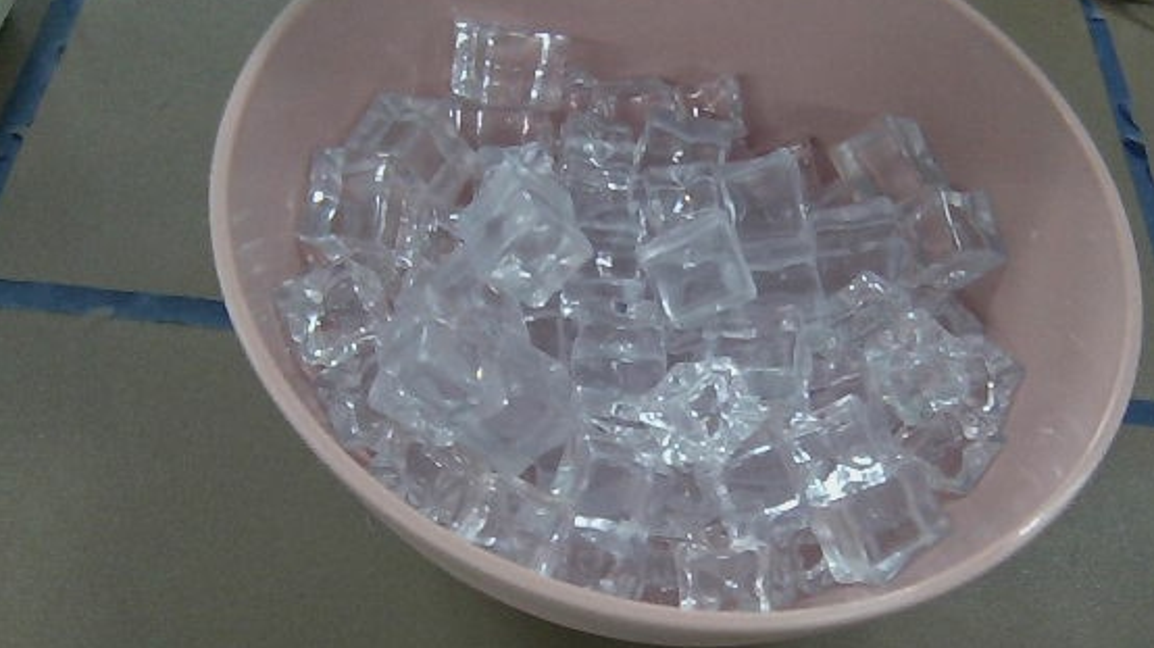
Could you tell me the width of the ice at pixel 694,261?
2.3 centimeters
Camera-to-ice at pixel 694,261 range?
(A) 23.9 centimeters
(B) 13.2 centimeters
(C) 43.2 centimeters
(A) 23.9 centimeters
